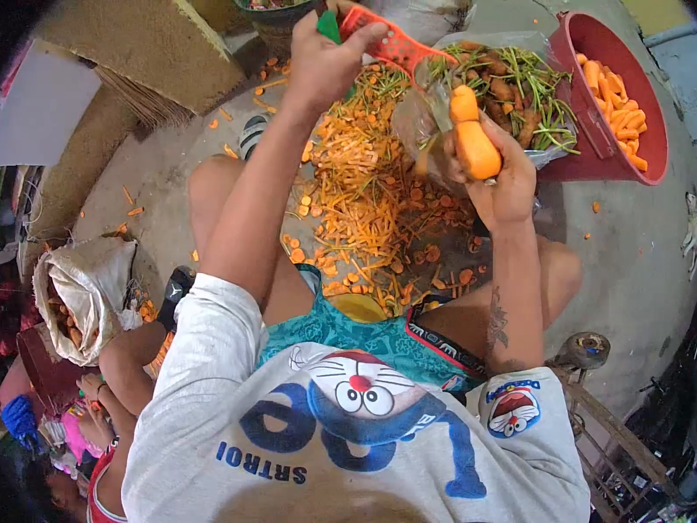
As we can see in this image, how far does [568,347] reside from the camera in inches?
31.95

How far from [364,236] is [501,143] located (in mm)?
616

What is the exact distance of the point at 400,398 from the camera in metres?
0.252

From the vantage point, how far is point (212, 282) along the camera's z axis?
0.261 metres

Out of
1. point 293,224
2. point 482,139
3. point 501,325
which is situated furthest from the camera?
point 293,224

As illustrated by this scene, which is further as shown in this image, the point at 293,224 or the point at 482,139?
the point at 293,224

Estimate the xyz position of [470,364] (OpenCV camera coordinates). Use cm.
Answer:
(19.5, 16.6, 37.7)

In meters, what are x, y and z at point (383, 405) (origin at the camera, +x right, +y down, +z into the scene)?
(0.035, 0.149, 0.246)

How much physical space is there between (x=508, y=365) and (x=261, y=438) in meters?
0.310

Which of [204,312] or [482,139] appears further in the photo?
[204,312]

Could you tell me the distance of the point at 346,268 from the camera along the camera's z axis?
2.771 feet

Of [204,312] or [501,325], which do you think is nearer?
[204,312]

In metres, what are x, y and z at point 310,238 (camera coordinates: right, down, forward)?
(-0.117, -0.071, 0.827)

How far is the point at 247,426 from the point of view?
0.554ft

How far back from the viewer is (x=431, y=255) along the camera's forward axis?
0.827 m

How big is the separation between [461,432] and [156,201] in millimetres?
1104

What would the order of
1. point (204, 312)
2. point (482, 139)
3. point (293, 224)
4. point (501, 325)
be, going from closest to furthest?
point (482, 139) < point (204, 312) < point (501, 325) < point (293, 224)

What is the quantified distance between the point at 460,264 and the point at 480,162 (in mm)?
672

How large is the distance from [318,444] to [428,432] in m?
0.103

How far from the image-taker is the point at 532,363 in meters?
0.277

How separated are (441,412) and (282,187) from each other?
0.279 m

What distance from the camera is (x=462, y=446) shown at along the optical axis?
18.7cm

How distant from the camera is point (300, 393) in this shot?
22.4 cm
